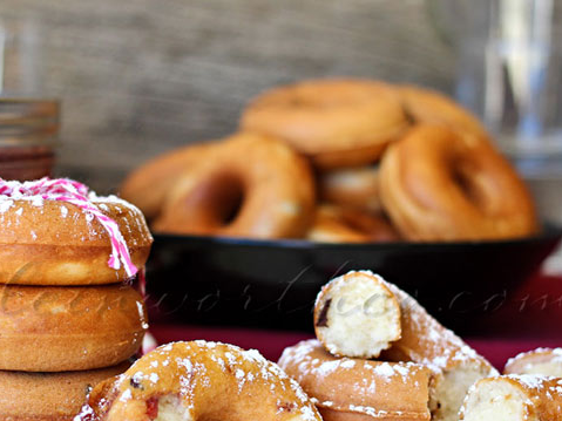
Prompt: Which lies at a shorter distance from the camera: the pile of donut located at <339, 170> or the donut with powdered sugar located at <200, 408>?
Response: The donut with powdered sugar is the nearer one.

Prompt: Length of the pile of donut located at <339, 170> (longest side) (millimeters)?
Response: Probably 161 mm.

